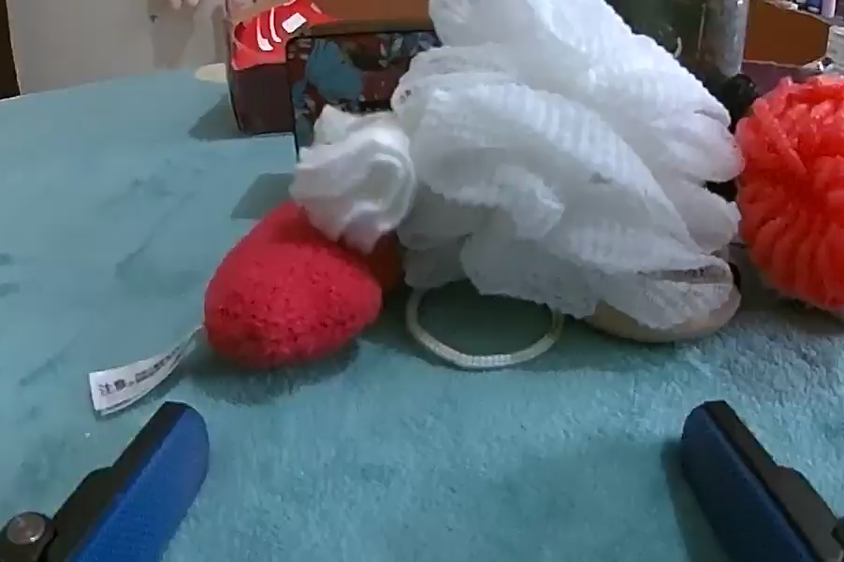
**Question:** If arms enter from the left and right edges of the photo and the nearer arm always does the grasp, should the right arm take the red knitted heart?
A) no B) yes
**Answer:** A

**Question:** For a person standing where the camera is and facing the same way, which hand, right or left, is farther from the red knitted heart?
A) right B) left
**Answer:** A

